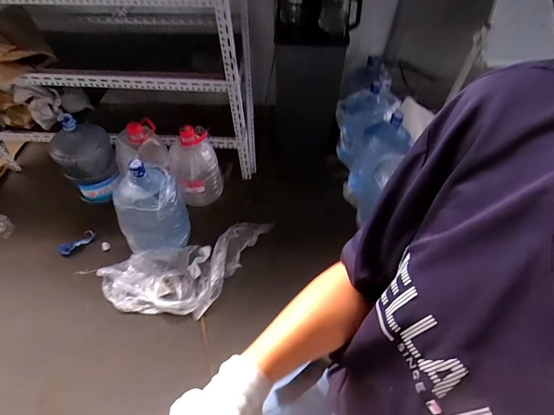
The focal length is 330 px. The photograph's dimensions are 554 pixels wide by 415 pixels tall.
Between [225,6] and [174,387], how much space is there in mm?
1448

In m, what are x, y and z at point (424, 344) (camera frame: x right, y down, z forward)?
(0.108, 0.101, 0.243)

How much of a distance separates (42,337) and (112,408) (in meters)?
0.499

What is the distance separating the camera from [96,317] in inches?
56.42

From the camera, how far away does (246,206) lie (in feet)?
6.352

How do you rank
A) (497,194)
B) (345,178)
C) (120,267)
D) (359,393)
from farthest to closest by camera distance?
(345,178), (120,267), (359,393), (497,194)

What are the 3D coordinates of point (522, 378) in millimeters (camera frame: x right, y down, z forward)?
(139, 97, 187)

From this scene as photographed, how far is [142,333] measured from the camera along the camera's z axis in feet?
4.460

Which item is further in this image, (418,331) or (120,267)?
(120,267)

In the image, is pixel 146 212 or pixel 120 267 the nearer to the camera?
pixel 146 212

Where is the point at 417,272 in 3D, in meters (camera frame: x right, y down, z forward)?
(0.106, 0.049, 0.250)

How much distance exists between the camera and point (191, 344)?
4.371ft

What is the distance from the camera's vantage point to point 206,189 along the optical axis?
171.8cm

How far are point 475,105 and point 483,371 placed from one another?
17.7cm

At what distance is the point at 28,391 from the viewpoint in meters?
1.320

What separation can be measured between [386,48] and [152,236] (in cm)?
156.4

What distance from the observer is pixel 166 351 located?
130.0 centimetres

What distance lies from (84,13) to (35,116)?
615 millimetres

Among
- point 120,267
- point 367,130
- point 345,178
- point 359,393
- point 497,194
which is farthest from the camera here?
point 345,178

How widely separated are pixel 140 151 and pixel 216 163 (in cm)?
35.8

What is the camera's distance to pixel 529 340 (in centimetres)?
18.8

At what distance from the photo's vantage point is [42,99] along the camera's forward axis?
1.591 meters

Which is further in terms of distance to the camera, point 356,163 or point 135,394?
point 356,163
